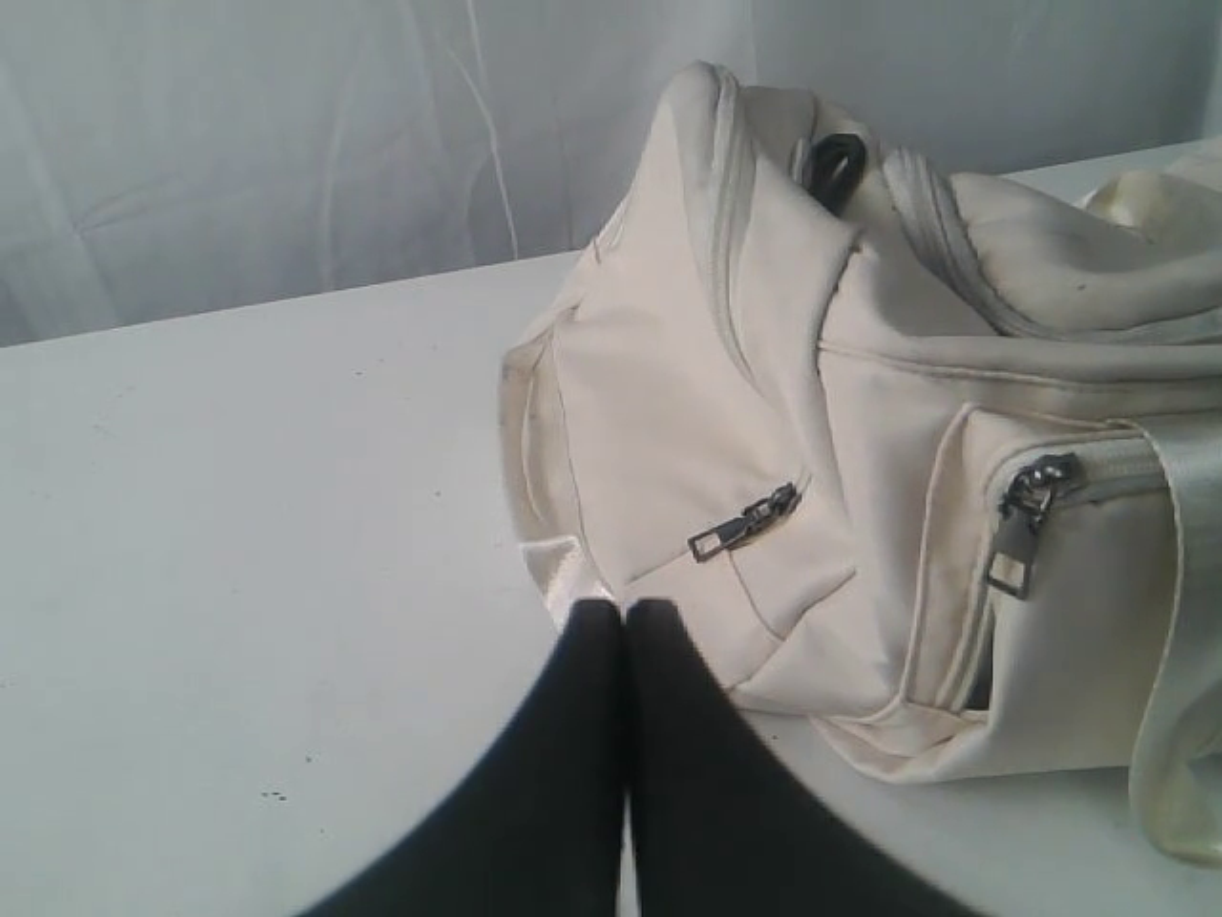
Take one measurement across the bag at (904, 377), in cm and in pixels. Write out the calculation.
Real size ≈ 18.7 cm
Edges: (838, 751), (941, 175)
Size in pixels = sqrt((941 - 838)^2 + (751 - 175)^2) = 585 px
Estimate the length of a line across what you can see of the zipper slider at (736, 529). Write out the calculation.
Real size ≈ 4.1 cm
Edges: (694, 554), (799, 494)
Size in pixels = sqrt((799 - 694)^2 + (554 - 494)^2) = 121 px
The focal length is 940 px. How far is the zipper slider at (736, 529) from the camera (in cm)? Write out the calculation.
Depth = focal length * real size / size in pixels = 940 * 4.1 / 121 = 31.9 cm
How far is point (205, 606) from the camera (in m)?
0.41
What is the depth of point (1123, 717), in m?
0.24
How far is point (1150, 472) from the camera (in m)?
0.21
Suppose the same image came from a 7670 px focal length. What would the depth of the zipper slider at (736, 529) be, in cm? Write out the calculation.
Depth = focal length * real size / size in pixels = 7670 * 4.1 / 121 = 259.9 cm
